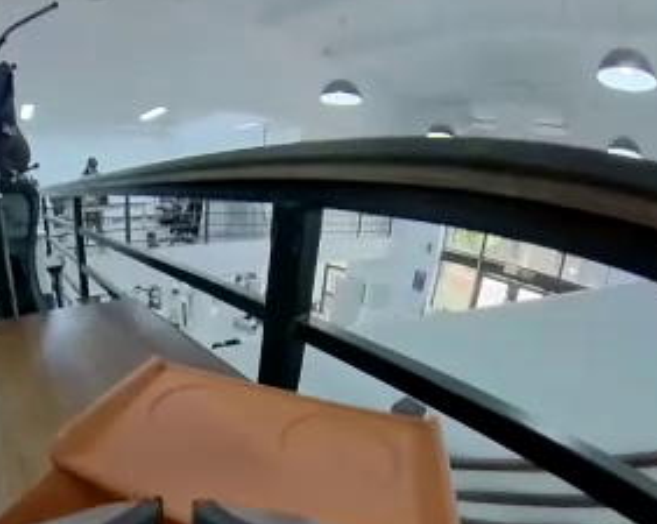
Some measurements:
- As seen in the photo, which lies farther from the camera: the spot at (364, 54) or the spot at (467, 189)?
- the spot at (364, 54)
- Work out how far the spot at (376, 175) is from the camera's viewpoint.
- 1.2 feet
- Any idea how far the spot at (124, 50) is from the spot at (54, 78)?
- 3.7 feet
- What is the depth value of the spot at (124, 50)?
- 14.5 feet
